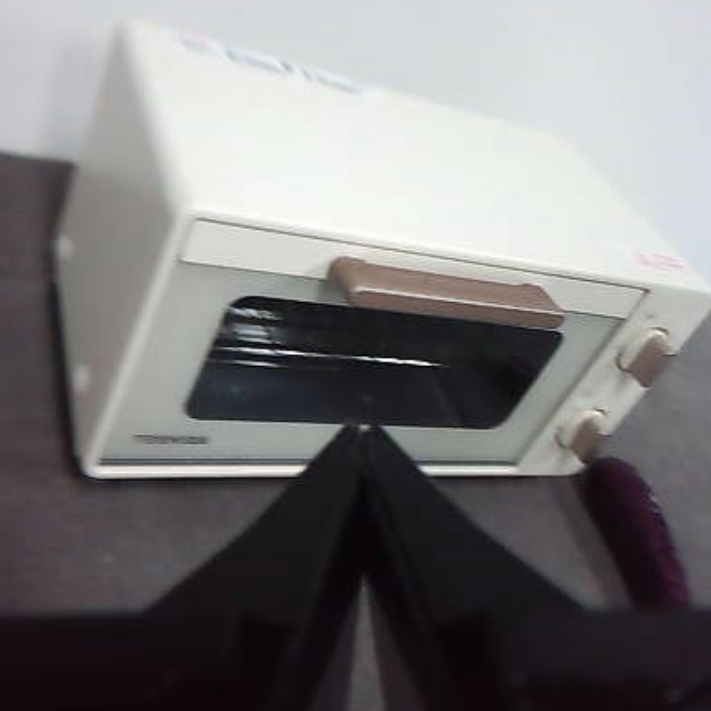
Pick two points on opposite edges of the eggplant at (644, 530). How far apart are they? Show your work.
Real span ≈ 4.6 cm
Endpoints: (607, 549), (666, 520)
Span in the image = sqrt((666 - 607)^2 + (549 - 520)^2) = 66 px
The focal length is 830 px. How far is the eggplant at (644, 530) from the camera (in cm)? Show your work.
Depth = focal length * real span / span in the image = 830 * 4.6 / 66 = 57.8 cm
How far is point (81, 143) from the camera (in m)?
0.726
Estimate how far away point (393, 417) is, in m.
0.503
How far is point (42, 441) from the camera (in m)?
0.480
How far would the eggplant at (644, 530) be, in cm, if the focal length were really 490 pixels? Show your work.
Depth = focal length * real span / span in the image = 490 * 4.6 / 66 = 34.2 cm
